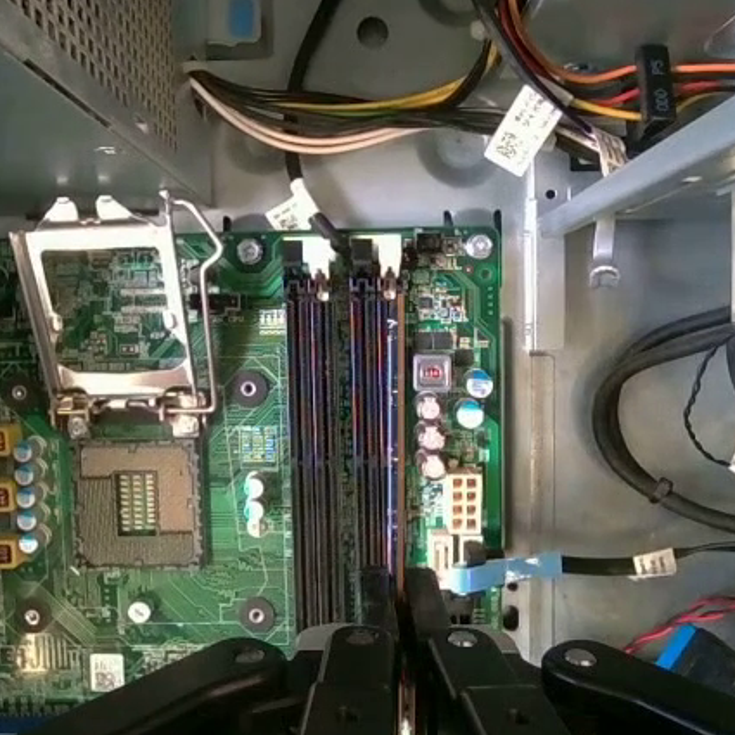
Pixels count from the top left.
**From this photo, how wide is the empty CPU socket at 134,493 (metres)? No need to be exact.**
I'd estimate 0.04 metres.

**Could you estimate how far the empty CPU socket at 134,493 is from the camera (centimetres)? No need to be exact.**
That's 22 centimetres.

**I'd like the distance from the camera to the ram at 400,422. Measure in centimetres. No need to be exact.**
Roughly 21 centimetres.

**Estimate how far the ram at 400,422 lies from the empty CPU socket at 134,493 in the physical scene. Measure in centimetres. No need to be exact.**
9 centimetres

